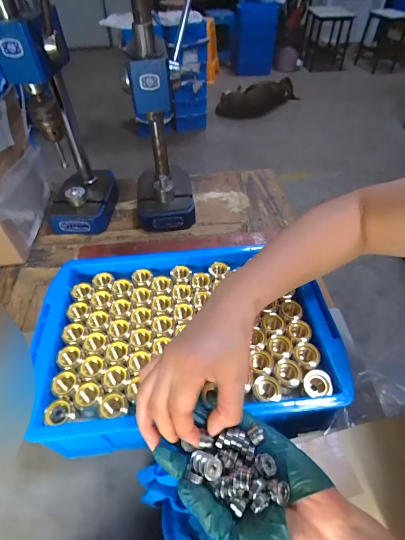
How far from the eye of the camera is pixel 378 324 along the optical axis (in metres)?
1.169

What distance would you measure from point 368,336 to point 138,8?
116.4 centimetres

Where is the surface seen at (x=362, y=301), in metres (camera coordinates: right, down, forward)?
(0.611, 0.120, 1.200)

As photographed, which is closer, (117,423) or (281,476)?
(281,476)

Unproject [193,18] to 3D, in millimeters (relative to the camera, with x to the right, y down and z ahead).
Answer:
(-48, -1378, 1718)

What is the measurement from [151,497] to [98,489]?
77 millimetres

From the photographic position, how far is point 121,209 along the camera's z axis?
2.437 ft

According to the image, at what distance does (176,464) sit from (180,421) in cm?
4.1

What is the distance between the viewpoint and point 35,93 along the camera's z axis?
51.3 cm

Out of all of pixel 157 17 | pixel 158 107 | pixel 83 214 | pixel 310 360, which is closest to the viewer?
pixel 310 360

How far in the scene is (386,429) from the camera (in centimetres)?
32.8

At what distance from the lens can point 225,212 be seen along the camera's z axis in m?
0.724

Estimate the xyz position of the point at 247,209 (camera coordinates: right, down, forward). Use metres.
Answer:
(0.103, -0.139, 0.723)

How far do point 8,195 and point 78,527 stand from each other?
0.528m

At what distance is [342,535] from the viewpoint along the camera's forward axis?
0.710 ft

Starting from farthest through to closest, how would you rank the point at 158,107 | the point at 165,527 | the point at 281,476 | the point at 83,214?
the point at 83,214, the point at 158,107, the point at 165,527, the point at 281,476

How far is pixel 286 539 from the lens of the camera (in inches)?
8.44

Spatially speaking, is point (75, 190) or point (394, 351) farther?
point (394, 351)

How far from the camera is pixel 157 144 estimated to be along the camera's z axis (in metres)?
0.678

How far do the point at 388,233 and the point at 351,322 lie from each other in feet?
3.160

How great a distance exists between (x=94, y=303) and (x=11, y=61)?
1.268 ft

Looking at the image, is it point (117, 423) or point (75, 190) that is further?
point (75, 190)

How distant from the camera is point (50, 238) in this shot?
0.678m
